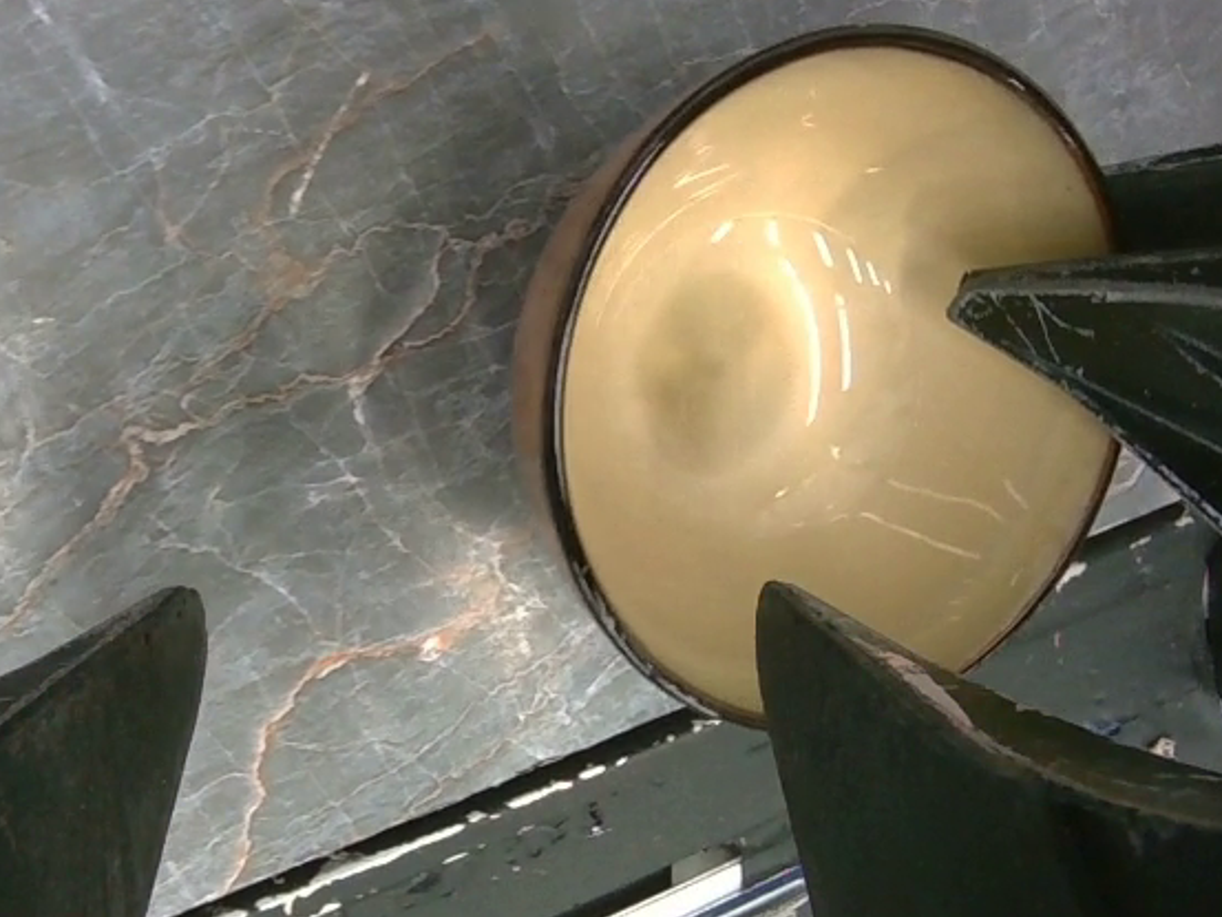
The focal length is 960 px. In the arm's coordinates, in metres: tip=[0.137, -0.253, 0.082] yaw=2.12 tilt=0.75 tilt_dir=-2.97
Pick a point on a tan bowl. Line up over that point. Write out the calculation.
Tan bowl: pixel (774, 431)
Where the gripper would land: (374, 514)
Offset right in the picture ≈ 0.093 m
Offset up in the picture ≈ 0.016 m
Picture right, in the arm's axes = (cos(yaw), sin(yaw)) = (cos(2.12), sin(2.12)) = (-0.522, 0.853)
Picture up, in the arm's axes = (-sin(yaw), cos(yaw)) = (-0.853, -0.522)
Move = offset right × picture right + offset up × picture up = 0.093 × (-0.522, 0.853) + 0.016 × (-0.853, -0.522) = (-0.062, 0.071) m
Goal = tip + move = (0.137, -0.253) + (-0.062, 0.071) = (0.075, -0.182) m
Length of the move = √((-0.062)² + 0.071²) = 0.094 m
Already lined up (within 0.02 m)? 0.094 ≥ 0.02, so no
